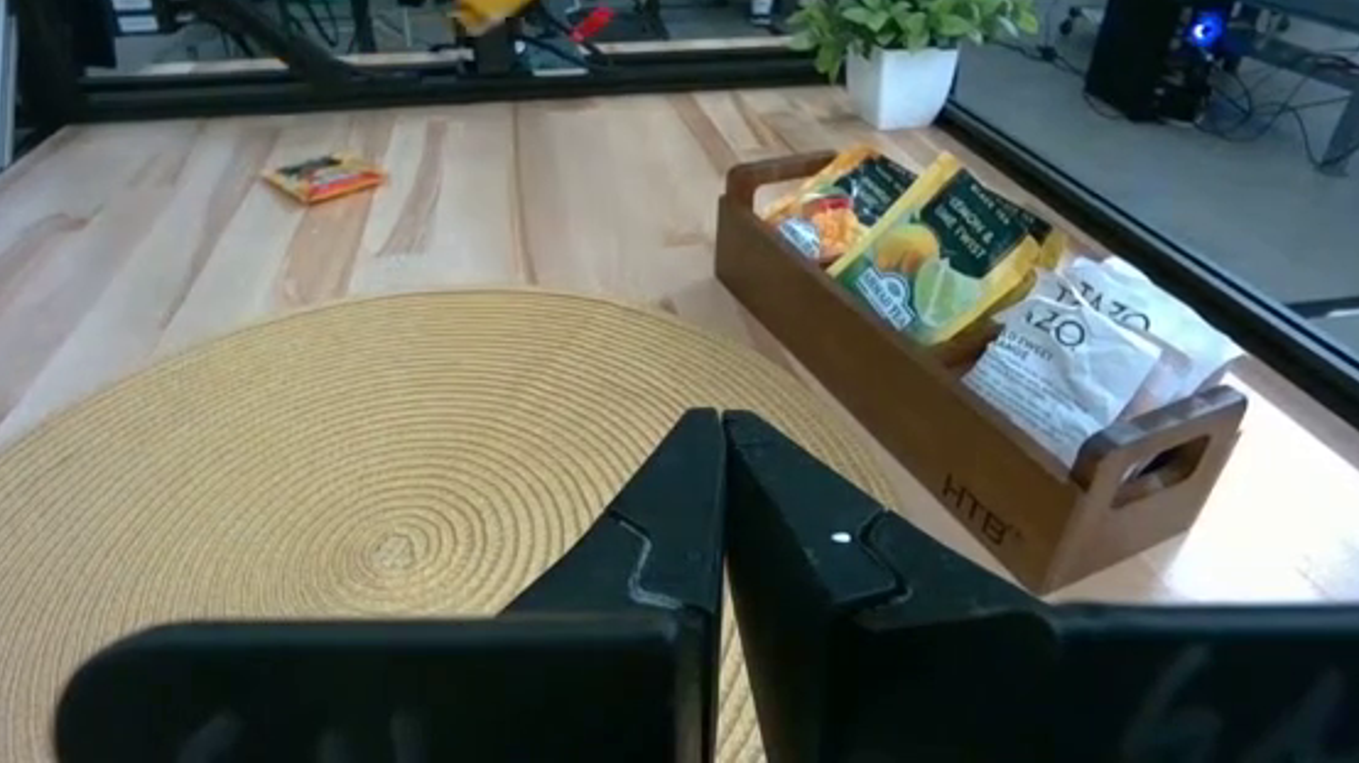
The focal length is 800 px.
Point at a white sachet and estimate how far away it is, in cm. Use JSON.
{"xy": [1063, 369], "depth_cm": 27.6}
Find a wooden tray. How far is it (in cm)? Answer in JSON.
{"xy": [1063, 521], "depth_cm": 25.8}
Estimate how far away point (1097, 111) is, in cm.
341.0
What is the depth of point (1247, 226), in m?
2.481
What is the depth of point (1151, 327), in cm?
27.7
